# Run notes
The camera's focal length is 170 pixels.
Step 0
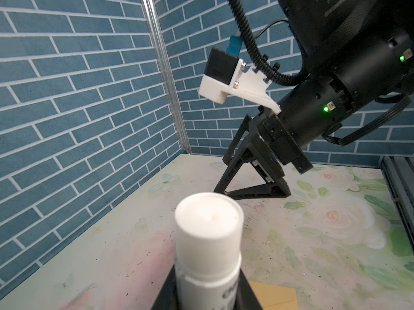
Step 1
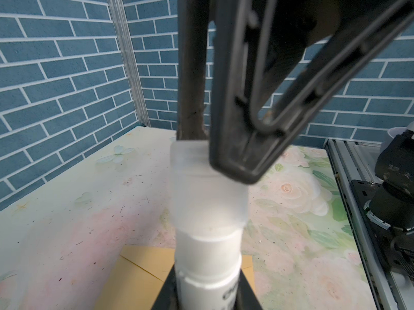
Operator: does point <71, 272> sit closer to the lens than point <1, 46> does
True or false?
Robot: True
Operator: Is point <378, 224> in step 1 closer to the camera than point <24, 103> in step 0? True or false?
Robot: True
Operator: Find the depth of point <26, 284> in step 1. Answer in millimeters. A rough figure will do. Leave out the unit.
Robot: 251
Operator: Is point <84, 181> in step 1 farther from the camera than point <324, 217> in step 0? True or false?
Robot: True
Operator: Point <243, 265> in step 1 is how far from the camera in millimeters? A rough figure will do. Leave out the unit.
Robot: 265
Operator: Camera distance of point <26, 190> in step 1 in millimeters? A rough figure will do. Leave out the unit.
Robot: 443
